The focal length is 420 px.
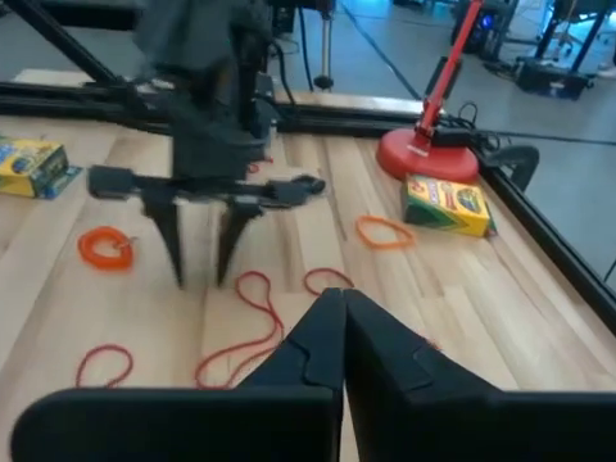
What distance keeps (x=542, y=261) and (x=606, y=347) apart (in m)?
0.118

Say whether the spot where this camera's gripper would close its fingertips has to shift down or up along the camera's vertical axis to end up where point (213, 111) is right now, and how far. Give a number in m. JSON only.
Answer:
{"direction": "up", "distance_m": 0.112}

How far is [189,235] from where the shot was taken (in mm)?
430

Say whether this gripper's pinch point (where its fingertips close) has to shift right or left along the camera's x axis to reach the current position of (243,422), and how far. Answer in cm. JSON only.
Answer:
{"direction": "left", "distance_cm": 1.6}

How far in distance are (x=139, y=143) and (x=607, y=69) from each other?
16.245ft

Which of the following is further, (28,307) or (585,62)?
(585,62)

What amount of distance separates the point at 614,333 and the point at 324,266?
28.8cm

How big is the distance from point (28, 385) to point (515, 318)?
1.344 ft

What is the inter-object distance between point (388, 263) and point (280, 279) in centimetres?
11.8

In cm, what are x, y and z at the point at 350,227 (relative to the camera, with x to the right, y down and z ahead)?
(4.9, -0.4, 47.6)

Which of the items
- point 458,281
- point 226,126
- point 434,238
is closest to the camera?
point 226,126

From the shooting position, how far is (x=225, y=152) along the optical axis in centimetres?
30.9

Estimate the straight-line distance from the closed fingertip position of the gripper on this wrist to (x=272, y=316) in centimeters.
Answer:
26.1

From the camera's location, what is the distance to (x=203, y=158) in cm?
31.8

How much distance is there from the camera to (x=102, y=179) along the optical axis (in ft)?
1.017

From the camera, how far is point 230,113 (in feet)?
1.090

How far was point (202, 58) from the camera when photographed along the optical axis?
11.00 inches

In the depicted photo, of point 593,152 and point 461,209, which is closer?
point 461,209

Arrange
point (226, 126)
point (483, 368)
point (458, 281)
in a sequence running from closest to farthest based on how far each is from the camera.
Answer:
point (226, 126), point (483, 368), point (458, 281)

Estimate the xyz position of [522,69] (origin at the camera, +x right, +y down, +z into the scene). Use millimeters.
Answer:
(1899, -1423, 3643)

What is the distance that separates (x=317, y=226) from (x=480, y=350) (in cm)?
20.9

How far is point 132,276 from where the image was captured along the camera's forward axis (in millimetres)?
376

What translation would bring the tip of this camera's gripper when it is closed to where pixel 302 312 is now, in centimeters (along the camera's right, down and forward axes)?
(-1.6, 5.3, 26.0)

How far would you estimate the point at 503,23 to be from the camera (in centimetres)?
404.2

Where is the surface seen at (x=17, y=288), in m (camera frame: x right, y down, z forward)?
(-0.247, 0.048, 0.349)

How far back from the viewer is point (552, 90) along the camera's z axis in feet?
12.116

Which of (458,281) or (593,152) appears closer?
(458,281)
